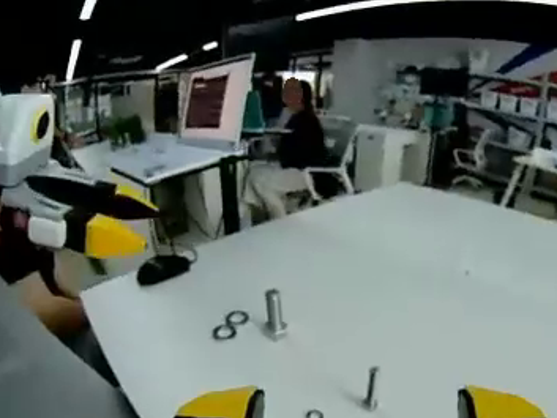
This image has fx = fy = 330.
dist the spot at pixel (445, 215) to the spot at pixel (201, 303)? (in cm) 72.5 centimetres
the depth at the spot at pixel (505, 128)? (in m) 4.283 metres
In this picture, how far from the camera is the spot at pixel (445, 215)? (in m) 0.882 metres
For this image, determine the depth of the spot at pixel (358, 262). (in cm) 62.2 centimetres
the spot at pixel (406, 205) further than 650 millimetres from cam yes
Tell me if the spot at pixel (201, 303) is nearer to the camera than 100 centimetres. yes
